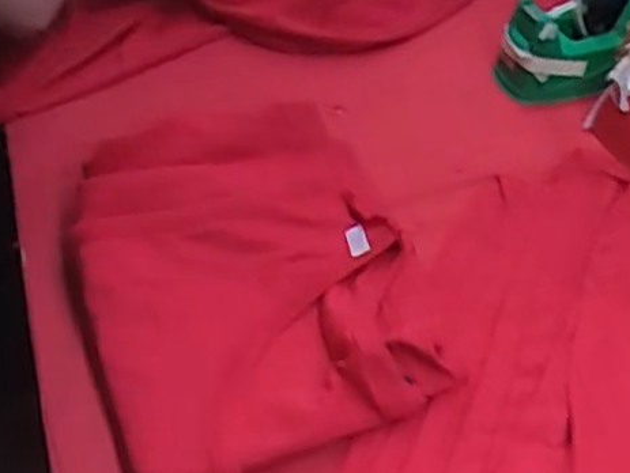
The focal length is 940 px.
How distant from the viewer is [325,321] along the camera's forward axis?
56.5 cm

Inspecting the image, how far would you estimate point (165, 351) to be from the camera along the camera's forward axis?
1.888ft

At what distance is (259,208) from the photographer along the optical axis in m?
0.621

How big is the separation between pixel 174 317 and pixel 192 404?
62 millimetres

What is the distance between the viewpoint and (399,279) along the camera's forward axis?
60.8 cm

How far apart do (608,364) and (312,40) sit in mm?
360

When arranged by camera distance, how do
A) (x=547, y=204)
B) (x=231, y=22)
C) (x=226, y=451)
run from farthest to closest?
(x=231, y=22)
(x=547, y=204)
(x=226, y=451)

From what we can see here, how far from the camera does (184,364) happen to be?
570mm

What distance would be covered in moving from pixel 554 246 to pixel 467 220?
0.206ft

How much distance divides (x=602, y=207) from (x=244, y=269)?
254 mm

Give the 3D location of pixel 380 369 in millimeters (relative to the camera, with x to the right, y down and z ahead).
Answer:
(38, 77, 547)

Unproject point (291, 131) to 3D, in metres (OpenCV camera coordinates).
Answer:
(-0.016, -0.074, 0.668)

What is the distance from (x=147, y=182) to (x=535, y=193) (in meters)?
0.271

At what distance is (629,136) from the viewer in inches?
26.21

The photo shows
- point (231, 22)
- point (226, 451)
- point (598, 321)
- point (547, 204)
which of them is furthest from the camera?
point (231, 22)

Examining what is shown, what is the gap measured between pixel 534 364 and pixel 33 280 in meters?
0.335

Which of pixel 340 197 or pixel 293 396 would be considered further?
pixel 340 197

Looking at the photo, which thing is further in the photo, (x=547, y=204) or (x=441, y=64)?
(x=441, y=64)

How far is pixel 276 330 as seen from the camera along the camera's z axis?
0.581 metres

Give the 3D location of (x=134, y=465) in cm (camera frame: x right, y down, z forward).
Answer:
(-10.0, 12.7, 52.4)

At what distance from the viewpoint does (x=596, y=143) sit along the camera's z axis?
69.3 cm

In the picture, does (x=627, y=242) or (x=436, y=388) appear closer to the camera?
(x=436, y=388)

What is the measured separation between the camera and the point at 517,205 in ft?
2.183
